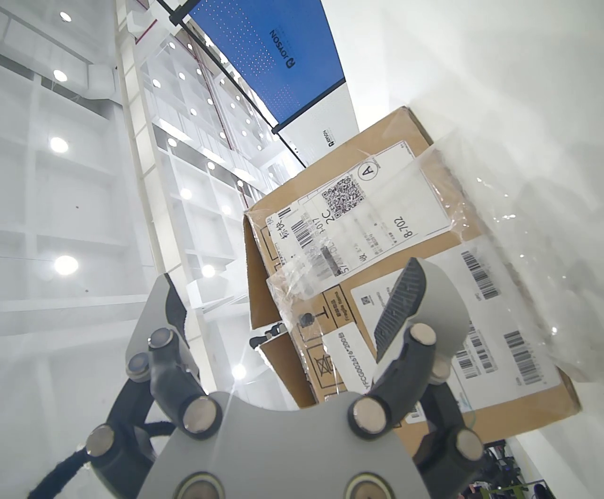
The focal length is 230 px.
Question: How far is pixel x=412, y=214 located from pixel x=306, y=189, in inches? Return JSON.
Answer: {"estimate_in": 3.4}

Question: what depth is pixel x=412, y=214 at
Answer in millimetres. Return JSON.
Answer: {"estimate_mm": 165}

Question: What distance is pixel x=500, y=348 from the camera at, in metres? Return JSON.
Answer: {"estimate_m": 0.138}

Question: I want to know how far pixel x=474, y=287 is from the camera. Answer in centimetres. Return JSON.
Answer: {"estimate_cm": 14.7}

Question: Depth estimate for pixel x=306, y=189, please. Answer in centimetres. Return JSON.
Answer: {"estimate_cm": 20.0}

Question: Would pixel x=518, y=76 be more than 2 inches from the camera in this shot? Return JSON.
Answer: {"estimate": true}

